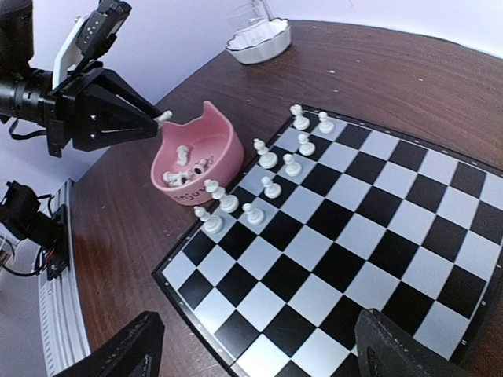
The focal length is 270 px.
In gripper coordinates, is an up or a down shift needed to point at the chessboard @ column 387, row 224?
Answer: It's down.
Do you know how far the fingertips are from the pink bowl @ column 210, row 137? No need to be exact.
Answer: The pink bowl @ column 210, row 137 is 0.33 m away.
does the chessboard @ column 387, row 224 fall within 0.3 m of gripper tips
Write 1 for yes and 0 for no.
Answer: 1
